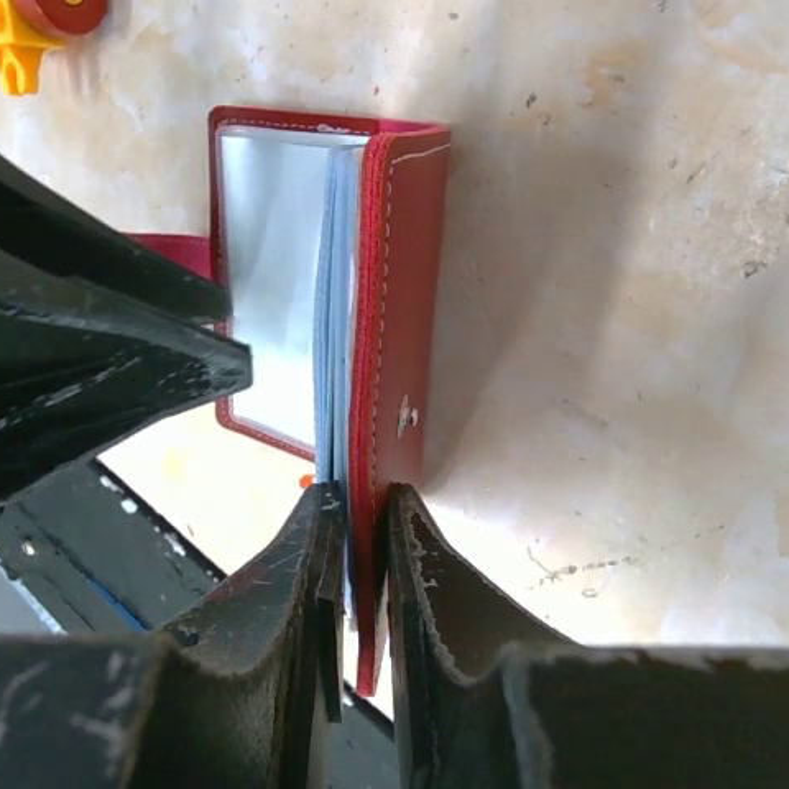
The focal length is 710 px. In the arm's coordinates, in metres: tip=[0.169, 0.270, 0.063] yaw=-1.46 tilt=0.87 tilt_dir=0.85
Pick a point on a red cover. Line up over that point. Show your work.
Red cover: at (406, 148)
Going straight down, the gripper lands at: (490, 436)
Offset right in the picture ≈ -0.001 m
Offset up in the picture ≈ 0.071 m
Picture right, in the arm's axes = (cos(yaw), sin(yaw)) = (cos(-1.46), sin(-1.46)) = (0.111, -0.994)
Picture up, in the arm's axes = (-sin(yaw), cos(yaw)) = (0.994, 0.111)
Move = offset right × picture right + offset up × picture up = -0.001 × (0.111, -0.994) + 0.071 × (0.994, 0.111) = (0.070, 0.009) m
Target = tip + move = (0.169, 0.270) + (0.070, 0.009) = (0.239, 0.279) m
Length of the move = √(0.070² + 0.009²) = 0.071 m
Lined up already (within 0.02 m)? 0.071 ≥ 0.02, so no
